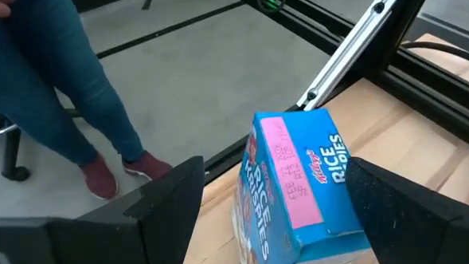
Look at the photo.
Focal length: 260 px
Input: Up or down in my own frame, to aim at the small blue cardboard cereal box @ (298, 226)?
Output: down
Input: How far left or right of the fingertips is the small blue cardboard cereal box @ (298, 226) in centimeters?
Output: right 0.6
